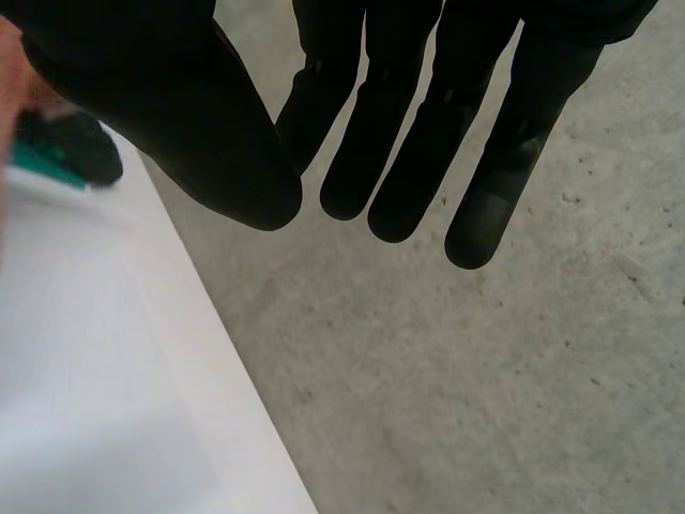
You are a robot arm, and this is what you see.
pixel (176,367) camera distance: 561mm
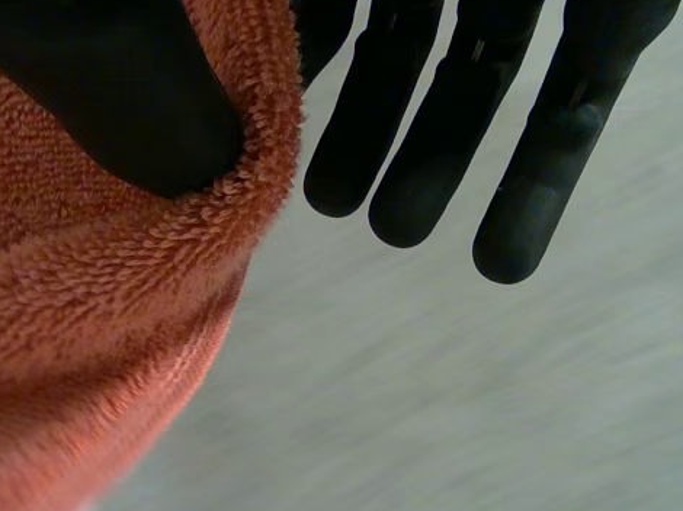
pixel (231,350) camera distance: 522mm
